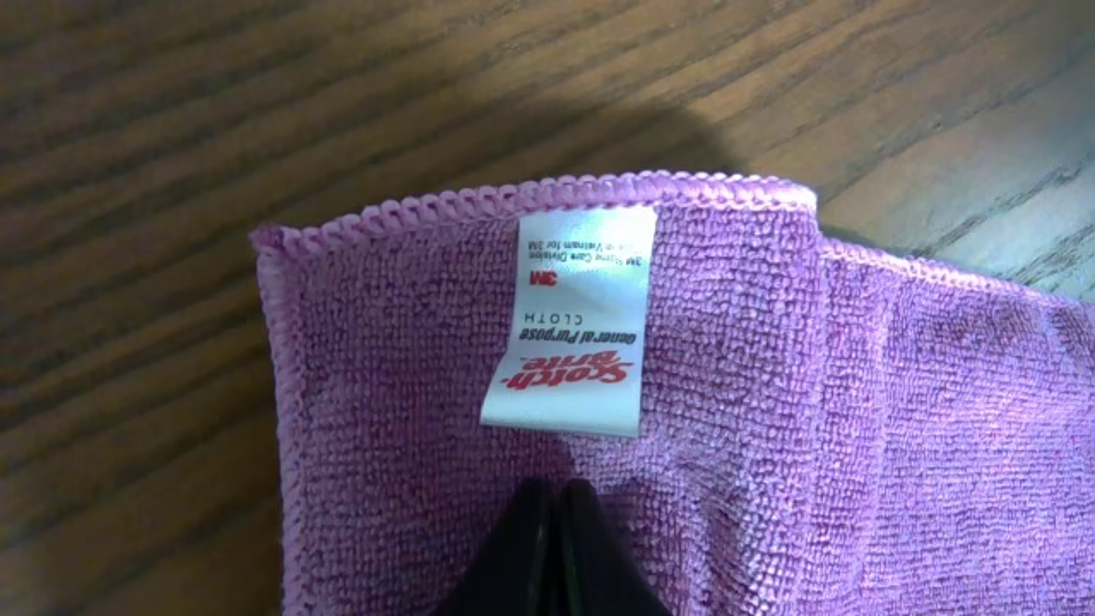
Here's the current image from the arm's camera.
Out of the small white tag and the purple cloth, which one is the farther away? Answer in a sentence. Checking the small white tag against the purple cloth, the farther from the camera turns out to be the purple cloth.
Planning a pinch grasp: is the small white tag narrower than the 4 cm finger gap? yes
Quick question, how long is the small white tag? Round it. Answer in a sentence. From one end to the other, the small white tag is roughly 4 cm.
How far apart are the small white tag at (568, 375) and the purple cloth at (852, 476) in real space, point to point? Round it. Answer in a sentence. From the small white tag at (568, 375) to the purple cloth at (852, 476) it is 7 cm.
